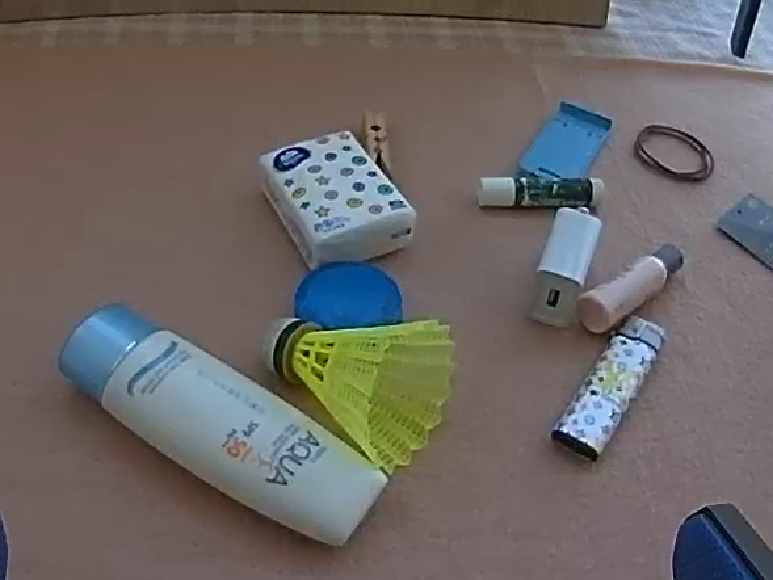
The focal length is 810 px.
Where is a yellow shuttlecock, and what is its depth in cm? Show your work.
Position in the image: (385, 385)
Opposite edges: (361, 328), (361, 450)
Span in pixels = 450 - 328 = 122 px
Real span ≈ 4.8 cm
Distance = focal length * real span / span in pixels = 810 * 4.8 / 122 = 31.9 cm
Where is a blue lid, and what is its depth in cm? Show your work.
Position in the image: (100, 343)
Opposite edges: (71, 382), (132, 310)
Span in pixels = sqrt((132 - 71)^2 + (382 - 310)^2) = 94 px
Real span ≈ 4.1 cm
Distance = focal length * real span / span in pixels = 810 * 4.1 / 94 = 35.3 cm
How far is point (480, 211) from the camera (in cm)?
43.8
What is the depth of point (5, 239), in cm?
41.3
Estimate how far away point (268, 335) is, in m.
0.349
